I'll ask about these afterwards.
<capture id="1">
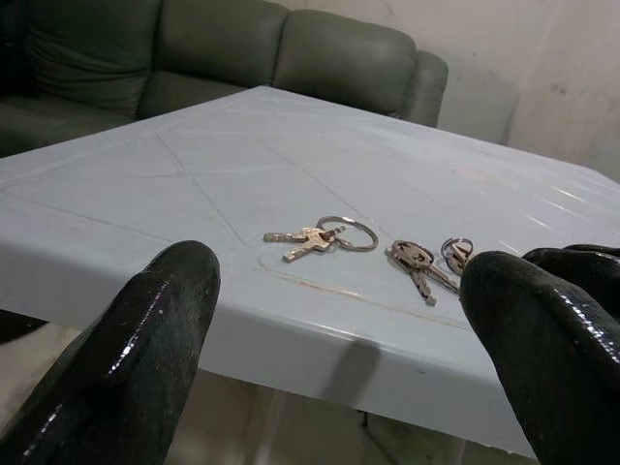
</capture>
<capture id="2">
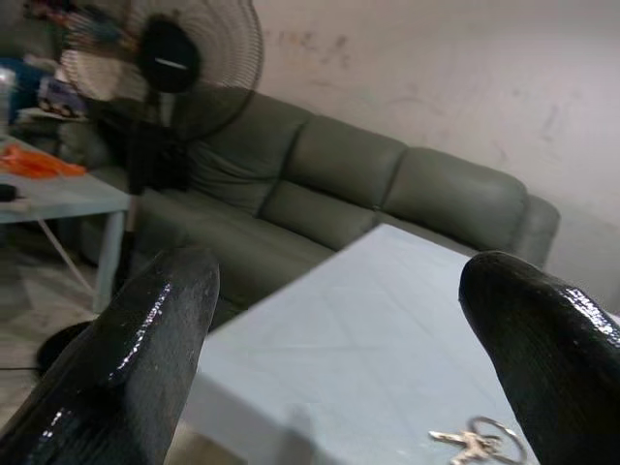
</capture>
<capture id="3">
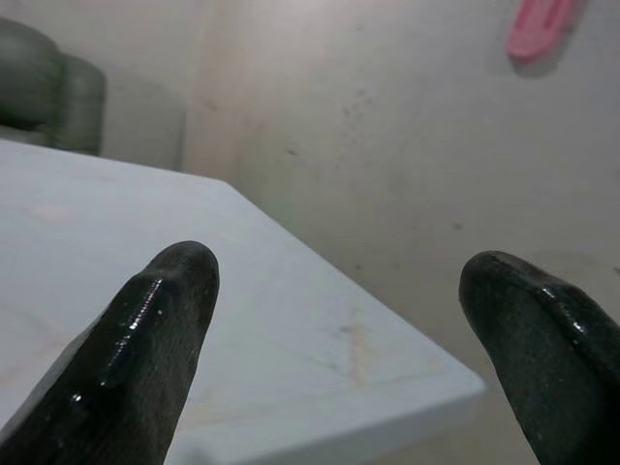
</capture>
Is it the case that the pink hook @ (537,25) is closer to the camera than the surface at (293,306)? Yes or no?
no
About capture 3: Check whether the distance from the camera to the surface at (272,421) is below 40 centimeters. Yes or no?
yes
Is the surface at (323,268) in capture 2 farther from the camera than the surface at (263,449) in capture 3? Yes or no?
yes
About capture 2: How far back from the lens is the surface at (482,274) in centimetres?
9.3 centimeters
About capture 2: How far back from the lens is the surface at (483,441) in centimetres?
29.7 centimeters
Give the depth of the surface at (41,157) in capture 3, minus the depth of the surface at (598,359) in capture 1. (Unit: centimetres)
66.3 centimeters
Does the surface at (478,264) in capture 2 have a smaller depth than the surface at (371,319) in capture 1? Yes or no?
yes
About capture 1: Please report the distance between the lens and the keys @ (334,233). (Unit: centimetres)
25.9 centimeters
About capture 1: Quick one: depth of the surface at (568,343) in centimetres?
6.5 centimeters
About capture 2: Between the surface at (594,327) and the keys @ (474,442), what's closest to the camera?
the surface at (594,327)
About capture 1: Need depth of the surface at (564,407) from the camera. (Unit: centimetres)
6.6 centimeters
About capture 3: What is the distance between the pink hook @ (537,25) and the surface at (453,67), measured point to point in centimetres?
16.0 centimeters
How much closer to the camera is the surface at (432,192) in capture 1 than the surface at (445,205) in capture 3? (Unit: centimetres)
33.5 centimeters
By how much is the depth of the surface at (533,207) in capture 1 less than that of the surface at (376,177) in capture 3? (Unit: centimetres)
40.3 centimeters
